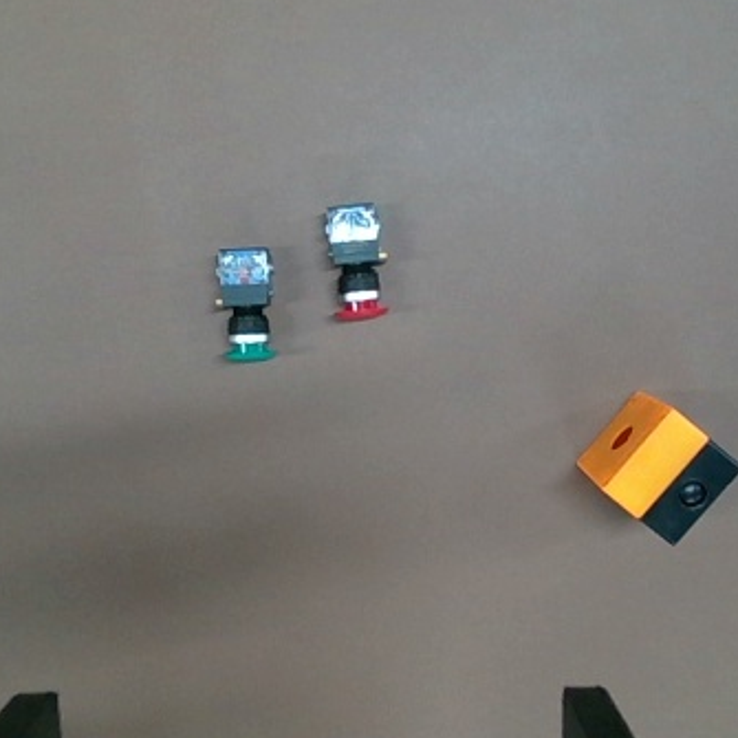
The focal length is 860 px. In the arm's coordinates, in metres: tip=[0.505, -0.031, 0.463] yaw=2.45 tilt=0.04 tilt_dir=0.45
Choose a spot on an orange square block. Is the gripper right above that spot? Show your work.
Orange square block: pixel (655, 465)
Going straight down, the gripper lands at: (359, 373)
Offset right in the picture: about 0.197 m
Offset up in the picture: about -0.054 m
Picture right, in the arm's axes = (cos(yaw), sin(yaw)) = (cos(2.45), sin(2.45)) = (-0.770, 0.638)
Picture up, in the arm's axes = (-sin(yaw), cos(yaw)) = (-0.638, -0.770)
Move = offset right * picture right + offset up * picture up = 0.197 * (-0.770, 0.638) + (-0.054) * (-0.638, -0.770) = (-0.117, 0.167) m
Target = tip + move = (0.505, -0.031) + (-0.117, 0.167) = (0.388, 0.136) m
Distance to move = sqrt((-0.117)^2 + 0.167^2) = 0.204 m
Lined up (within 0.02 m)? 0.204 >= 0.02, so no
